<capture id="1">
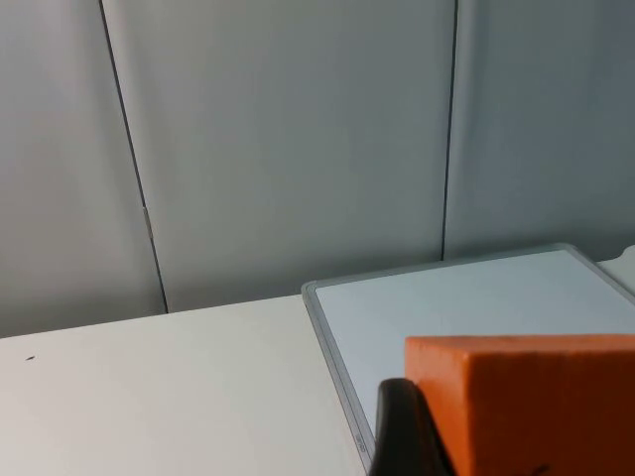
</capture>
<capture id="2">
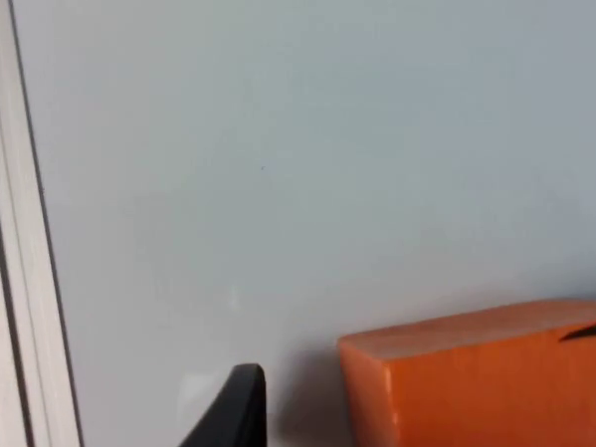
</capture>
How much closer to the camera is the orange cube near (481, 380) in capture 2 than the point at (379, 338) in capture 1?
24.3 inches
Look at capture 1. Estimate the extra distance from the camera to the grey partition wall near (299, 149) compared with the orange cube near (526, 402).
26.8 inches
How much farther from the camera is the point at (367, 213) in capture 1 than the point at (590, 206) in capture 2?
26.6 inches
